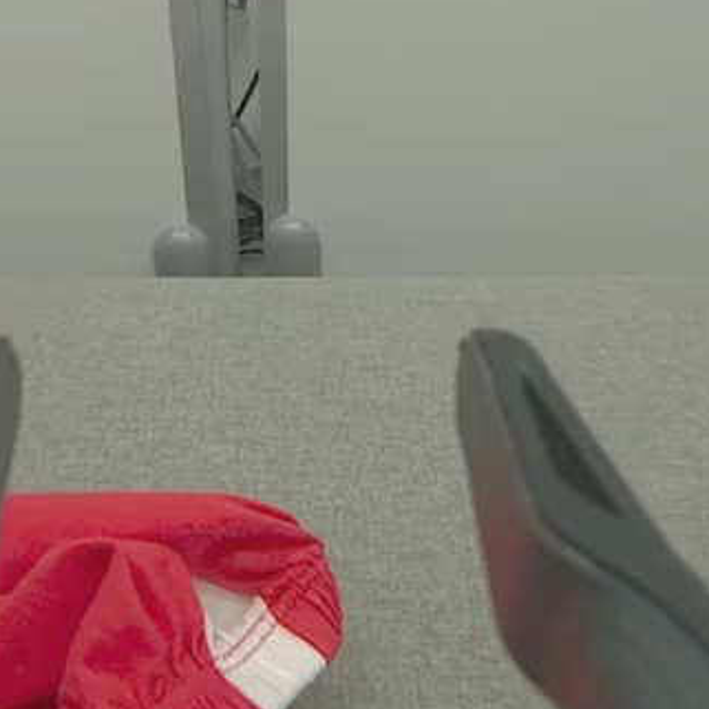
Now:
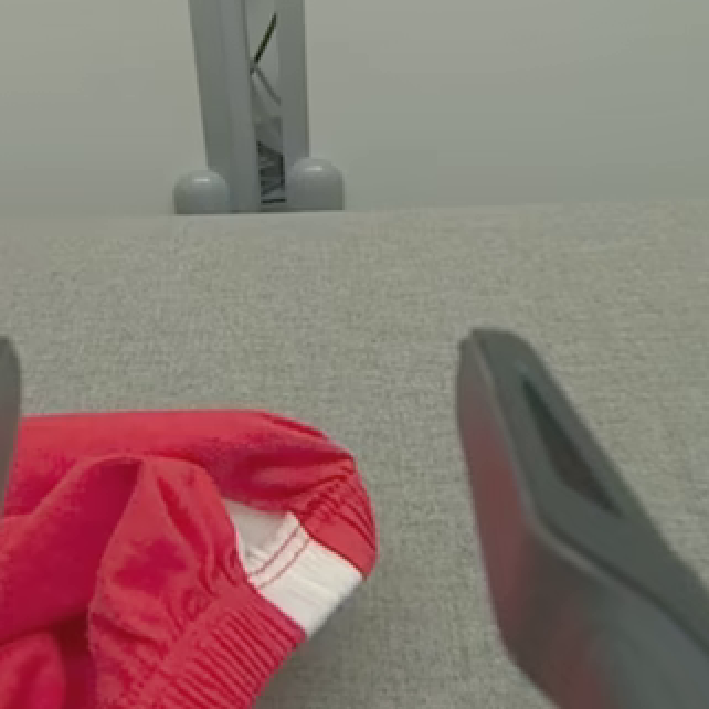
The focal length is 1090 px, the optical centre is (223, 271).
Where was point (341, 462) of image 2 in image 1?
[309, 547]
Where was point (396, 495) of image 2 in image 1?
[363, 572]
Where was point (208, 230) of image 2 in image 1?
[187, 295]
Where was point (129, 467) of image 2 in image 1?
[102, 551]
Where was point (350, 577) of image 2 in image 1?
[313, 662]
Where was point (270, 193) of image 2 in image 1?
[248, 245]
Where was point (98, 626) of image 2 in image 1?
out of view
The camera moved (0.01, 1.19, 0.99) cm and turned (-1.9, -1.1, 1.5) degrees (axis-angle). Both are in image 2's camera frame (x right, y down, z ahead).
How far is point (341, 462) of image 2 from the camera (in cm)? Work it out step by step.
In image 1: (309, 547)
Lens distortion: small
With the camera's turn undone = (309, 547) rotated by (1.9, 1.1, -1.5) degrees = (336, 507)
Shift in y = 507 - 462 = 45 px
Pixels from centre = 507 - 271 = 236 px
Depth = (focal length * move down - pixels from centre * move ahead) / shift = (1090 * 1.19 - 236 * 0.99) / 45 = (1297.1 - 233.64) / 45 = 1063.46 / 45 = 23.6 cm
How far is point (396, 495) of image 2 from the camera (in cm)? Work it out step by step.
In image 1: (363, 572)
Lens distortion: small
With the camera's turn undone = (363, 572) rotated by (1.9, 1.1, -1.5) degrees = (390, 530)
Shift in y = 530 - 495 = 35 px
Pixels from centre = 530 - 271 = 259 px
Depth = (focal length * move down - pixels from centre * move ahead) / shift = (1090 * 1.19 - 259 * 0.99) / 35 = (1297.1 - 256.41) / 35 = 1040.69 / 35 = 29.7 cm
